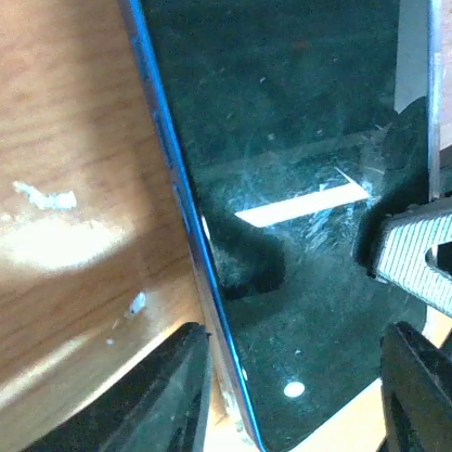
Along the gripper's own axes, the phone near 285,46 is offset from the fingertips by 0.002 m left, 0.063 m up and 0.015 m forward.
